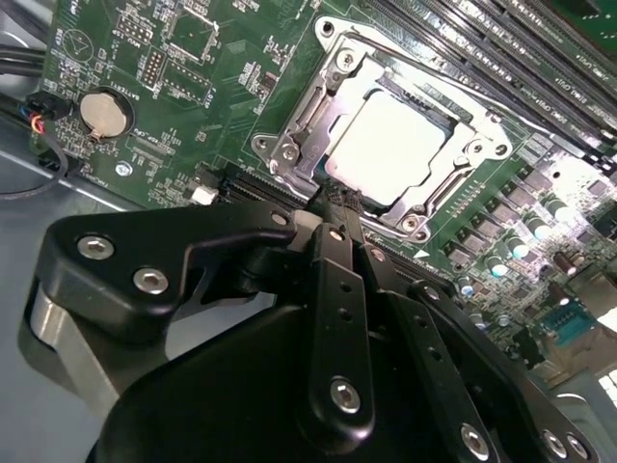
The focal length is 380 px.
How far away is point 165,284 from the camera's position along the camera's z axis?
2.80 inches

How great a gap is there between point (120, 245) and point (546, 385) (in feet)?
0.803

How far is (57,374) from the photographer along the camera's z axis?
0.249 ft

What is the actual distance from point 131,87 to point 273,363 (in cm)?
14.5

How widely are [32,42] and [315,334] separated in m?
0.190

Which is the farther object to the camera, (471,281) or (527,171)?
(471,281)

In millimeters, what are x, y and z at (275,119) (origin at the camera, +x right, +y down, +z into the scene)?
(-14, -49, 170)

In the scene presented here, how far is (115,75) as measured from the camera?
162mm

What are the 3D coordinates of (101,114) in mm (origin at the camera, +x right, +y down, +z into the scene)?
(-89, -50, 165)

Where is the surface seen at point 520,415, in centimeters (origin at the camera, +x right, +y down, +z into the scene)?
(4.7, 4.1, 8.3)

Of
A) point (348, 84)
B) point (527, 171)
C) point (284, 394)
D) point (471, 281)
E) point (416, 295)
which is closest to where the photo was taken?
point (284, 394)

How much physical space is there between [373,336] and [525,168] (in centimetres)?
13.1

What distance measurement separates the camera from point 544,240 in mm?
198

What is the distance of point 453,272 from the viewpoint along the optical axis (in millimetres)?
212

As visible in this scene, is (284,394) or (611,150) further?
(611,150)

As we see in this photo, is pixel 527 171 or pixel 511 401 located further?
pixel 527 171

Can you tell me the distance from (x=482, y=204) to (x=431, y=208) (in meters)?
0.027

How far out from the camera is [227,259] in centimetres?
9.8

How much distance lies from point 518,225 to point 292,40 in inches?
5.57

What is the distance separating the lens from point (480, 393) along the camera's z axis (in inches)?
3.72

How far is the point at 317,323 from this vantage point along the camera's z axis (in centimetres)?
7.6

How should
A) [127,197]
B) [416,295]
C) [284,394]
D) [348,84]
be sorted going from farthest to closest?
1. [127,197]
2. [348,84]
3. [416,295]
4. [284,394]

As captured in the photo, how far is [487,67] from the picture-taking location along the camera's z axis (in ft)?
0.500
